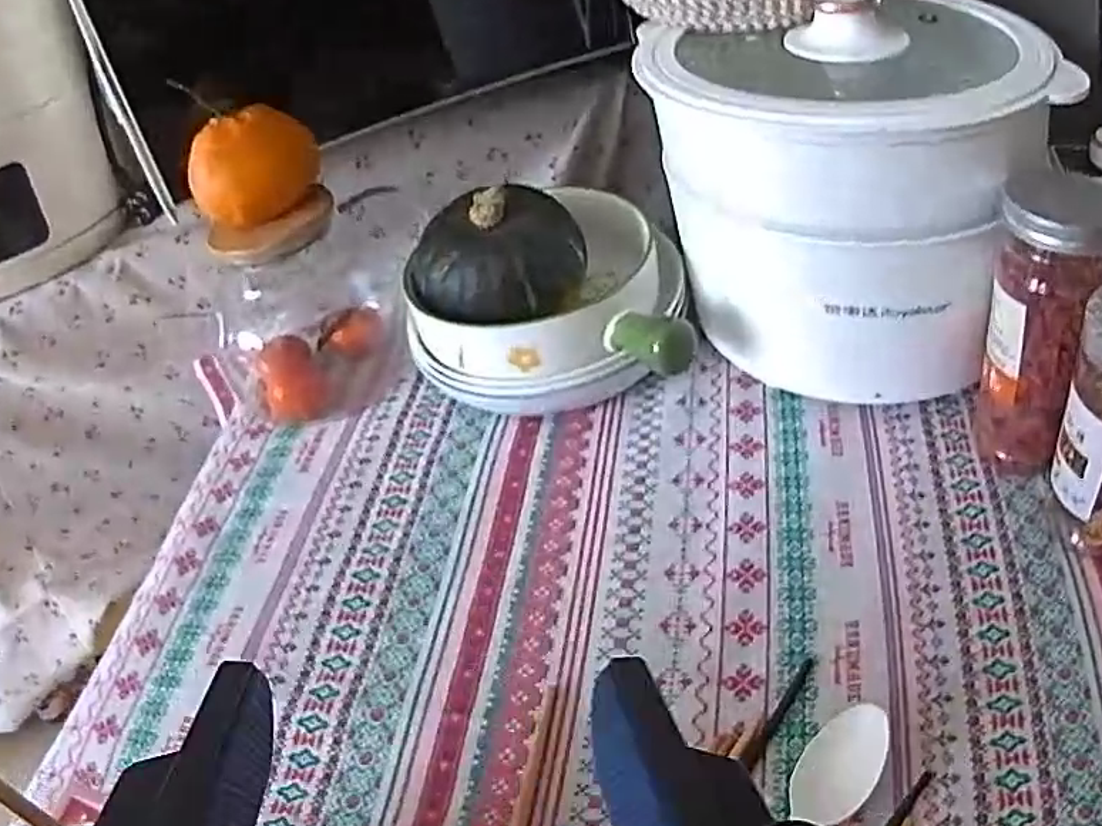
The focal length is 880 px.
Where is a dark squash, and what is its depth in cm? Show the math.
Pixel: (494, 255)
Edges: (407, 259), (587, 249)
Apparent span = sqrt((587 - 407)**2 + (259 - 249)**2) = 180 px
Real span ~ 10.3 cm
Depth = focal length * real span / apparent span = 880 * 10.3 / 180 = 50.4 cm
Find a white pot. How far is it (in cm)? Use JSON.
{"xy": [840, 214], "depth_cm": 35.5}
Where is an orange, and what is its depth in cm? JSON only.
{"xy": [254, 163], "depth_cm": 48.3}
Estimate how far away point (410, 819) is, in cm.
34.9
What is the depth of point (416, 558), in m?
0.456
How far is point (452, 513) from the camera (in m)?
0.473
